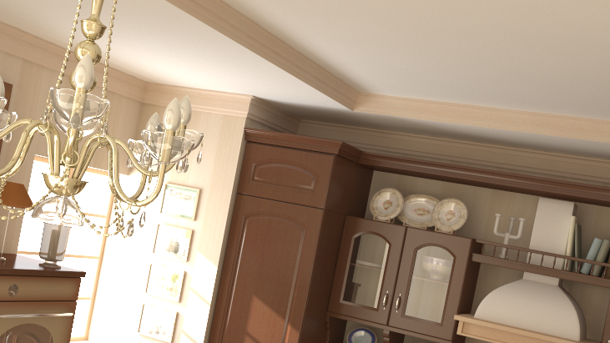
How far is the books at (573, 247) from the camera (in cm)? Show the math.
Edge pixels: (576, 217), (569, 270)
Actual span ≈ 30.7 cm
Span in the image = sqrt((576 - 569)^2 + (270 - 217)^2) = 53 px
Focal length ≈ 740 px
Depth = focal length * actual span / span in the image = 740 * 30.7 / 53 = 428.6 cm
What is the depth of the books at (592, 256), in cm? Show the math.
Edge pixels: (599, 238), (583, 274)
Actual span ≈ 21.6 cm
Span in the image = sqrt((599 - 583)^2 + (274 - 238)^2) = 39 px
Depth = focal length * actual span / span in the image = 740 * 21.6 / 39 = 409.8 cm
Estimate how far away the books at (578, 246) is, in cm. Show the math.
Edge pixels: (577, 221), (577, 272)
Actual span ≈ 29.1 cm
Span in the image = 272 - 221 = 51 px
Depth = focal length * actual span / span in the image = 740 * 29.1 / 51 = 422.2 cm
